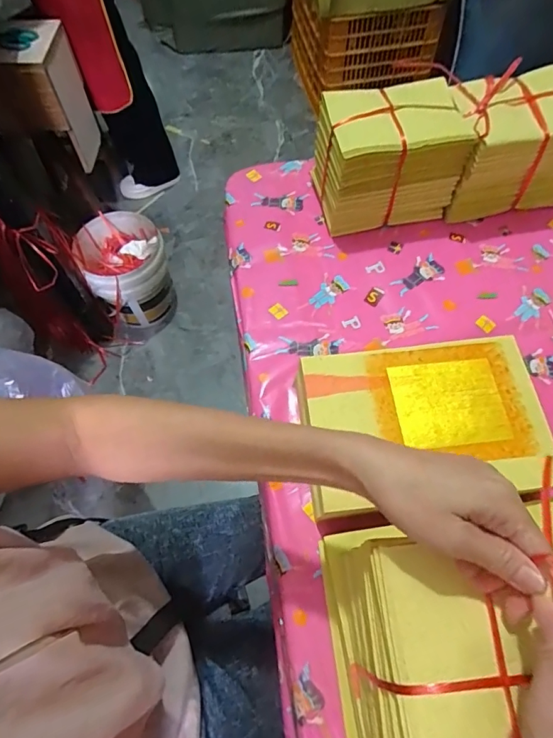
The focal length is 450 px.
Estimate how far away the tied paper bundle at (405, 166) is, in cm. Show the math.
Opposite edges: (315, 142), (477, 142)
Physical size ≈ 21.6 cm
Size in the image = 477 - 315 = 162 px
Depth = focal length × physical size / size in the image = 450 × 21.6 / 162 = 60.0 cm
